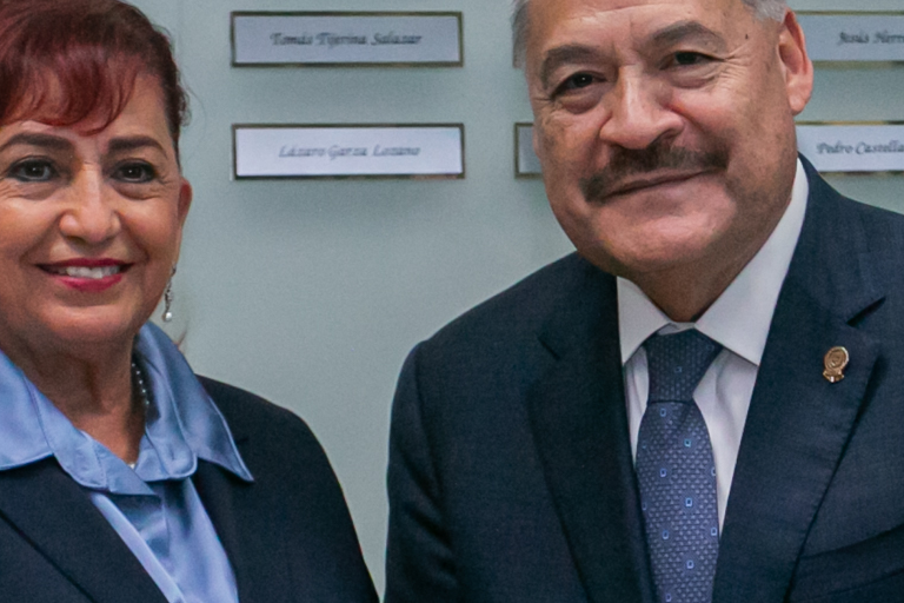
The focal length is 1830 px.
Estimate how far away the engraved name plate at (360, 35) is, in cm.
267.8
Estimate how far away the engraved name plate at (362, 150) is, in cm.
270.1
